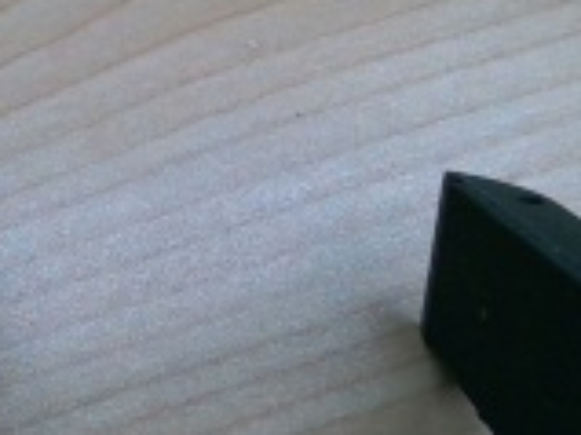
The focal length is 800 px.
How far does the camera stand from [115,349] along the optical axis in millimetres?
110

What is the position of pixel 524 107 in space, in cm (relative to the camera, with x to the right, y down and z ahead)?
(3.7, -1.8, 14.1)

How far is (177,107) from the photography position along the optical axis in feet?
0.42

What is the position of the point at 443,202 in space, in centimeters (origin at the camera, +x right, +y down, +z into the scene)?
(1.7, -0.2, 9.8)

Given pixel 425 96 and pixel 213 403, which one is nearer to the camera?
pixel 213 403

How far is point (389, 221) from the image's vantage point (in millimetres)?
127

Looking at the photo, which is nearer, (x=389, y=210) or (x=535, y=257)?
(x=535, y=257)

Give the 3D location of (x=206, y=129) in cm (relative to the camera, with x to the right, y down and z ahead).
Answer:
(-1.4, -1.4, 12.7)

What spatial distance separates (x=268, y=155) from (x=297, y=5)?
31mm

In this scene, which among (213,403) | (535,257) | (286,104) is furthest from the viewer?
(286,104)

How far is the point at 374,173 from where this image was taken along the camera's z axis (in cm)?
13.0

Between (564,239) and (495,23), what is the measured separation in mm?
72

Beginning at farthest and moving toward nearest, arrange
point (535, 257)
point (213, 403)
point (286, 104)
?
point (286, 104)
point (213, 403)
point (535, 257)

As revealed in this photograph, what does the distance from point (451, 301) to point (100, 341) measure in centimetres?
4.6

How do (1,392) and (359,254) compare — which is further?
(359,254)

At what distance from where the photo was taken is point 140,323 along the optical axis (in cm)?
11.2

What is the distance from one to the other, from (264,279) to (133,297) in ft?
0.06

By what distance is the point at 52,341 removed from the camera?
108mm

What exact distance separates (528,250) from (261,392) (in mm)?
43

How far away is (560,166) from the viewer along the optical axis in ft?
0.45

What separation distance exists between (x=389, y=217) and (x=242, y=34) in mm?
39

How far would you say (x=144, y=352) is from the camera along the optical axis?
110 millimetres

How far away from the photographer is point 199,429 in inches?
4.24
